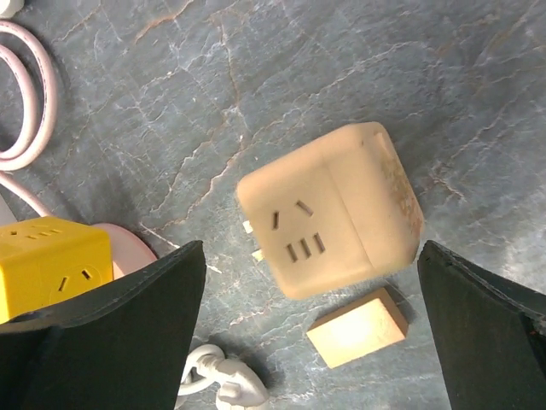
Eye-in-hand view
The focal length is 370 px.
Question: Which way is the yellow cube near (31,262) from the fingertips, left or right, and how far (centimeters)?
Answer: Best guess: 13.9 centimeters to the left.

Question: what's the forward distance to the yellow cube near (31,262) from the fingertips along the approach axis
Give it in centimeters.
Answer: Something like 1.1 centimeters.

